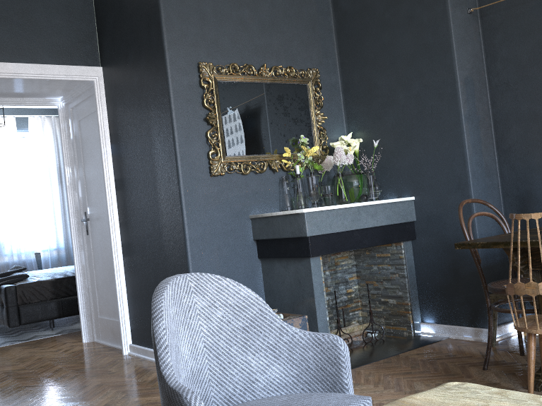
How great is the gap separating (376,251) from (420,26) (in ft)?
5.31

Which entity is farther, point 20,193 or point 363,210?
point 20,193

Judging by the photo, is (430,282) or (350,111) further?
(350,111)

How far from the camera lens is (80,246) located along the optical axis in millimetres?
5692

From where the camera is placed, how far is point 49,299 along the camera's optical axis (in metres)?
6.42

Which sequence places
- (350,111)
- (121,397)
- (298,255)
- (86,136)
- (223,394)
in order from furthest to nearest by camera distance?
(86,136) > (350,111) > (298,255) > (121,397) > (223,394)

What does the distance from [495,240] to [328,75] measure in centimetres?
238

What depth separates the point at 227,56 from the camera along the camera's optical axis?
4338mm

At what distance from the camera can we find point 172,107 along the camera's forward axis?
4.06 meters

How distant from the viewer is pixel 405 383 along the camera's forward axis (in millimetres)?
3293

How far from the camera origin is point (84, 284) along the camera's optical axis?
5685 mm

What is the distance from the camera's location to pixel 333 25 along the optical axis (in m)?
4.93

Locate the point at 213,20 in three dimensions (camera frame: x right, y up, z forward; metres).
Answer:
(-0.39, 1.26, 4.29)

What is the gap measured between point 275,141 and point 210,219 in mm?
774

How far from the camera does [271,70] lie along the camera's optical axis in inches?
178

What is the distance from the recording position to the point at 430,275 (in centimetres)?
435

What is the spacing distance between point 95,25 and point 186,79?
135 cm

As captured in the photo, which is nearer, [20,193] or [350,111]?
[350,111]

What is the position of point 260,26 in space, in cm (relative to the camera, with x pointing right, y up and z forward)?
(-8, 128, 452)

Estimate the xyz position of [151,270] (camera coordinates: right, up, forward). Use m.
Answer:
(-0.86, -0.48, 4.51)

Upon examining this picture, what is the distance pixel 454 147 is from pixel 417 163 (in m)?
0.32

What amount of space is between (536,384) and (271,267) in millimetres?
1865

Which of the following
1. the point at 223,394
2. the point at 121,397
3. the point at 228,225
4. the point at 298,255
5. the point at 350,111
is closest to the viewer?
the point at 223,394
